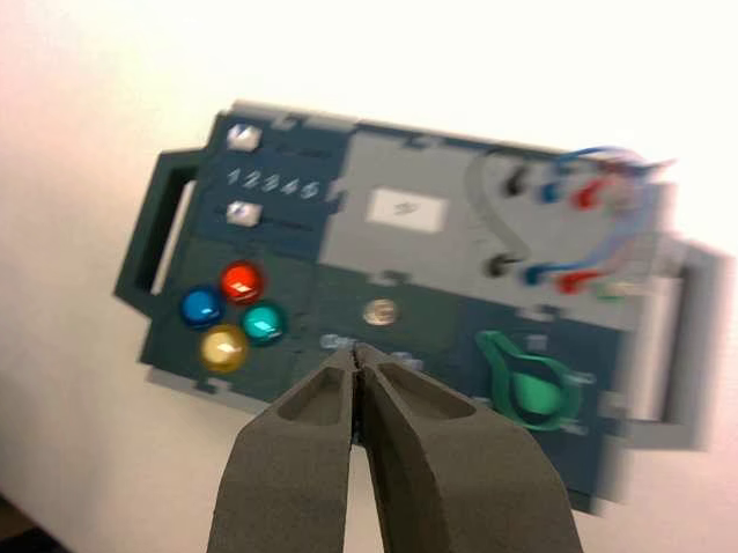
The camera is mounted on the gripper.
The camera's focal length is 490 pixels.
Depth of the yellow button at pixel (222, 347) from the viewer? Approx. 33.5 cm
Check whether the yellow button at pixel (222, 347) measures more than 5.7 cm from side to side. Nope
